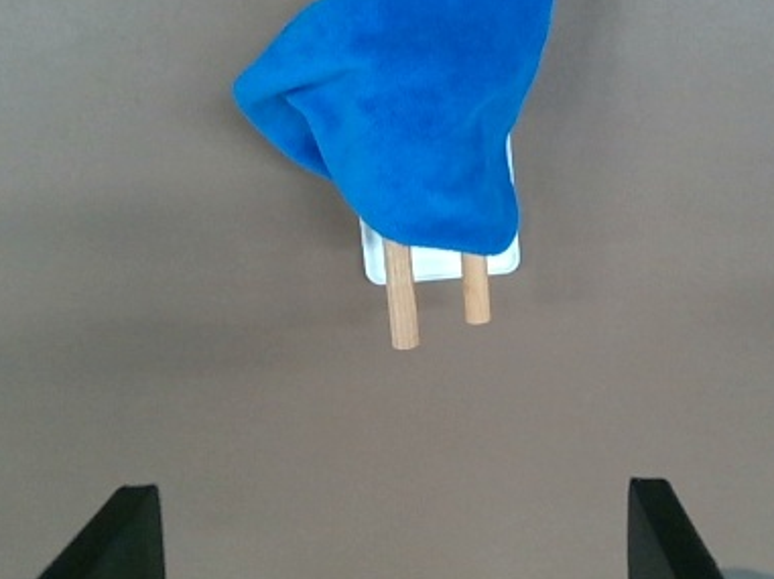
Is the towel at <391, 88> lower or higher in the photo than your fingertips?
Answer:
higher
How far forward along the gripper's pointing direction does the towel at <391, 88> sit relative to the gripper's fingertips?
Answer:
22.9 cm
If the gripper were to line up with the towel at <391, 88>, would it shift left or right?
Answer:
left
